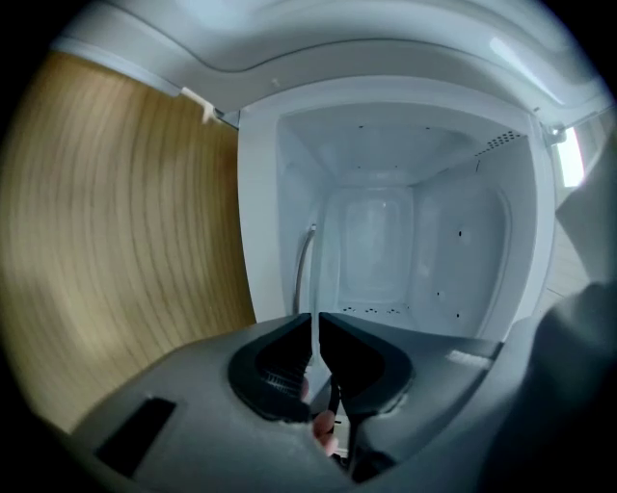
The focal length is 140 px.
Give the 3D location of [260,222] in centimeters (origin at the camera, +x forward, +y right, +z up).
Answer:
(8.2, -2.9, 1.3)

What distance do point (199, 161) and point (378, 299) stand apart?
402 millimetres

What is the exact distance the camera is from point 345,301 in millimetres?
350

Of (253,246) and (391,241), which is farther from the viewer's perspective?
(391,241)

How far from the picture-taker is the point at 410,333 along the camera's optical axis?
0.06m

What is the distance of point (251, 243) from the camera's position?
0.282ft

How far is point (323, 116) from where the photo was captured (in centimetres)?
6.8

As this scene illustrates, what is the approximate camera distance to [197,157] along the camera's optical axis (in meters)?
0.07

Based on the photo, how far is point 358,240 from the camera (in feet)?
1.07

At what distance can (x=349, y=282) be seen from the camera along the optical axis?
0.35 meters

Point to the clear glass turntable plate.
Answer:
[365, 250]

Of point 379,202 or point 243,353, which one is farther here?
point 379,202

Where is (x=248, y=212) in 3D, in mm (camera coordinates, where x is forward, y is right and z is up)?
(82, -37, 20)

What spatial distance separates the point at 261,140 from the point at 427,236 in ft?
1.00

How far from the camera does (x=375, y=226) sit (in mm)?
310

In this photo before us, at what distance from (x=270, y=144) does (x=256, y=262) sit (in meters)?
0.07

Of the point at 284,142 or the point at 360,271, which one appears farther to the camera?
the point at 360,271

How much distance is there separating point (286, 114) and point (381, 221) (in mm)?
296
